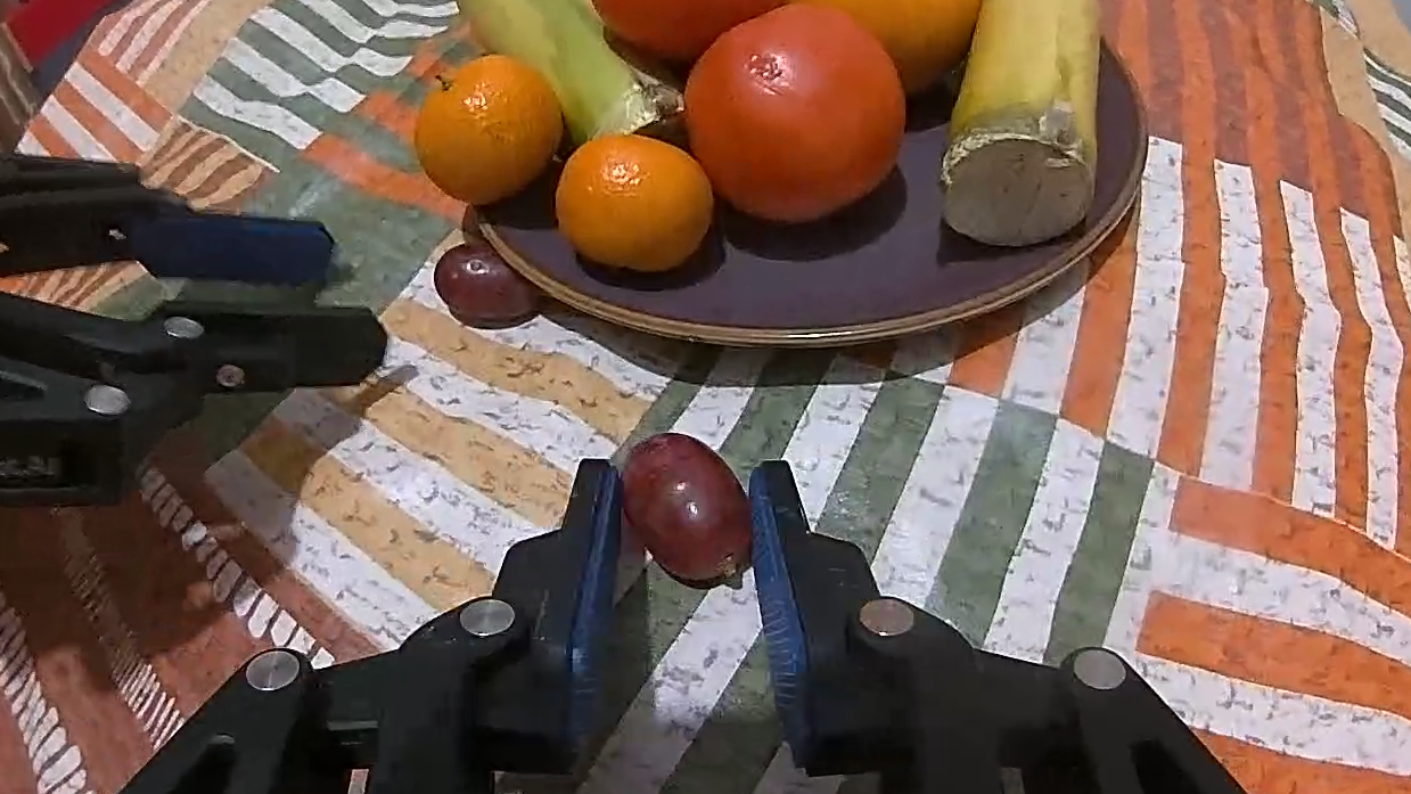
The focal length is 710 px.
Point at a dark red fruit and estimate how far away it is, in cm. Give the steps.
Position in the image: (681, 493)
Endpoints: (647, 438), (728, 579)
Size in the image = sqrt((728 - 647)^2 + (579 - 438)^2) = 163 px
Physical size ≈ 2.8 cm
Distance from the camera = focal length * physical size / size in the image = 710 * 2.8 / 163 = 12.2 cm
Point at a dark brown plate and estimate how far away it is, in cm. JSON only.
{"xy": [883, 267], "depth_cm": 15.4}
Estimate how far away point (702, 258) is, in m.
0.167
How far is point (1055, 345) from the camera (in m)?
0.132
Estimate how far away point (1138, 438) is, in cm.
11.8
